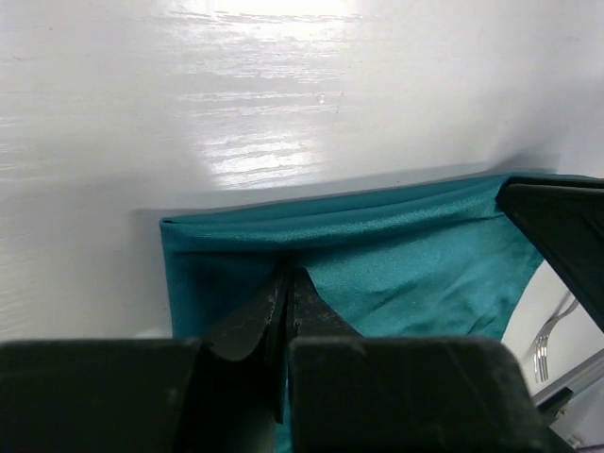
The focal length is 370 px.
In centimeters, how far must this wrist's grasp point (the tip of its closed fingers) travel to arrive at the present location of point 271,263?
0.9

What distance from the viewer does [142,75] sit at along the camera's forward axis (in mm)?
97

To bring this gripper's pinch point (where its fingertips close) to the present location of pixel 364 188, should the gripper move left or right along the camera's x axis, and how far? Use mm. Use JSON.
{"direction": "right", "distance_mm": 31}

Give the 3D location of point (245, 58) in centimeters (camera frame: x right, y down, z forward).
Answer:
(-1.7, -5.1, 10.8)

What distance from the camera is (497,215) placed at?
21.1 cm

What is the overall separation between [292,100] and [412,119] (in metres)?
0.057

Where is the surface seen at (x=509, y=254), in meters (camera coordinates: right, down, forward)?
(0.135, 0.015, 0.242)

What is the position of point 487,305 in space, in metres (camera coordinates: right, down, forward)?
(0.130, 0.052, 0.260)

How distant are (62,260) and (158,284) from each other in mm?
30

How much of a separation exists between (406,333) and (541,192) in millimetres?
109

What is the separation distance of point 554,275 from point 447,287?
151 mm

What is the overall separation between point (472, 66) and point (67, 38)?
5.70 inches

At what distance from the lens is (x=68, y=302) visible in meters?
0.115

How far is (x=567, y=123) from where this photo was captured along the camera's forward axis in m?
0.209

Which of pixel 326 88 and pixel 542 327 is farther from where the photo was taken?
pixel 542 327

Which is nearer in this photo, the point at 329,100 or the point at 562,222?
the point at 329,100

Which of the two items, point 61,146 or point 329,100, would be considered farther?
point 329,100

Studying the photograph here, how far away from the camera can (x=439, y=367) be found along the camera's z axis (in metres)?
0.032

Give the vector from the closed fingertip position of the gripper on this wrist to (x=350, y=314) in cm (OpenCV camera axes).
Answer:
(2.9, 2.6, 4.1)

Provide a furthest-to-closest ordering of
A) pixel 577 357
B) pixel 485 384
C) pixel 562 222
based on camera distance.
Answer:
pixel 577 357 > pixel 562 222 > pixel 485 384

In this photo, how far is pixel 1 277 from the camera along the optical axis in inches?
4.04

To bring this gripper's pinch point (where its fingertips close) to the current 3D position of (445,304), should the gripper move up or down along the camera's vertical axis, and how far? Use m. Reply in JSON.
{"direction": "down", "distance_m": 0.030}

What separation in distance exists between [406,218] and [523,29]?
0.312ft

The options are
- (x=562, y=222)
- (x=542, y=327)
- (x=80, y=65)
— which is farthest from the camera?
(x=542, y=327)

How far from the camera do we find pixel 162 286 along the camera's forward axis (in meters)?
0.129

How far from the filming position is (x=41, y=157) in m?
0.094

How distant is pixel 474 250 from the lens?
0.720 feet
